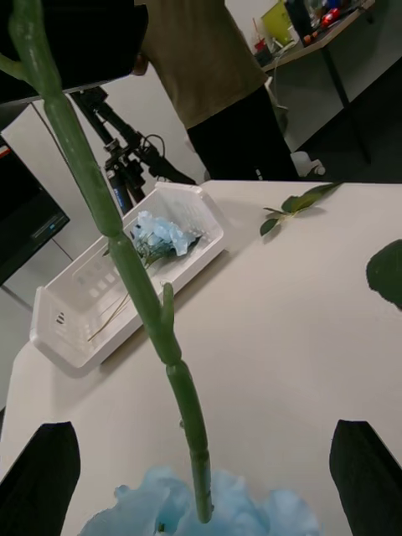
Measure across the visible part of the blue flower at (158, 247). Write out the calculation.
Real span ≈ 9.6 cm
Edges: (151, 264), (171, 222)
Span in the image = √((171 − 151)² + (264 − 222)²) = 47 px
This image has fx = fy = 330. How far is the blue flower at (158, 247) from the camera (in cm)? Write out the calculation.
Depth = focal length × real span / span in the image = 330 × 9.6 / 47 = 67.4 cm
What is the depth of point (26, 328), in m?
2.158
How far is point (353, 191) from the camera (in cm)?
49.0
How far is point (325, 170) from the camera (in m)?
2.104
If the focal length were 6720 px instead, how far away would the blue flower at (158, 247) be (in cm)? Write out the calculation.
Depth = focal length × real span / span in the image = 6720 × 9.6 / 47 = 1372.6 cm
